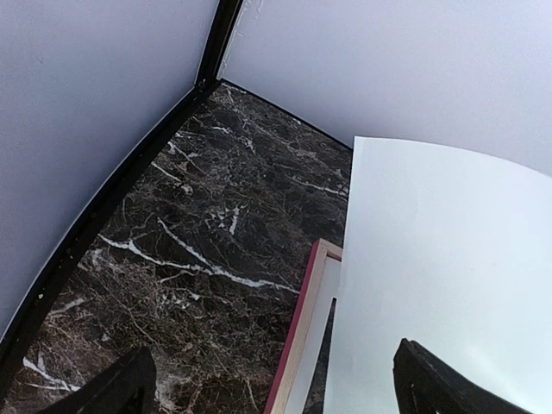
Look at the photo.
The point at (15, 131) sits 16 centimeters from the camera.
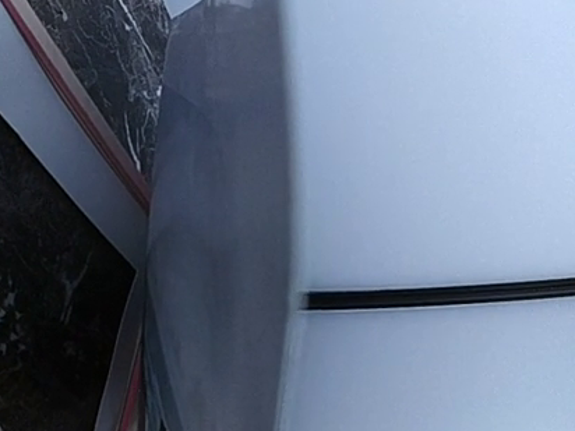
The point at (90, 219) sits 33 centimeters from the camera.
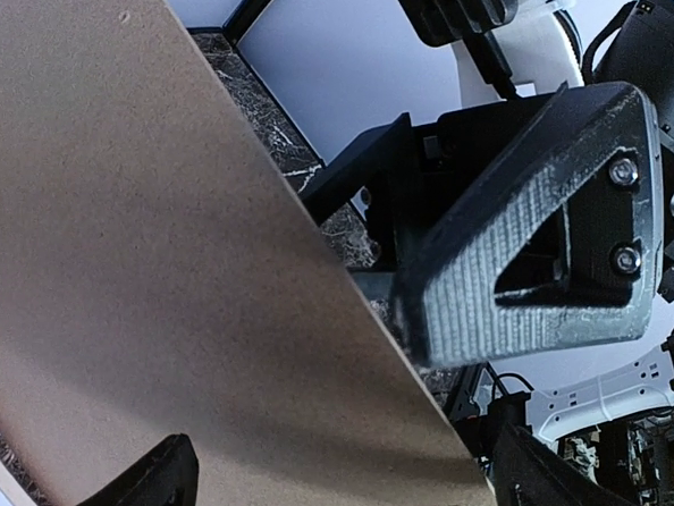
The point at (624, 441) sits 236 centimeters from the camera.
